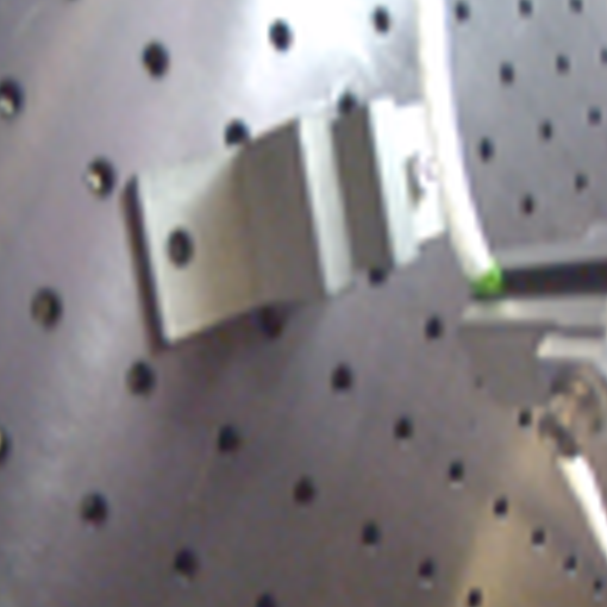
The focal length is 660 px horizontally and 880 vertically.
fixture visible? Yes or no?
Yes

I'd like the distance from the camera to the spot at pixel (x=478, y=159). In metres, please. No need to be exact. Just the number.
0.20

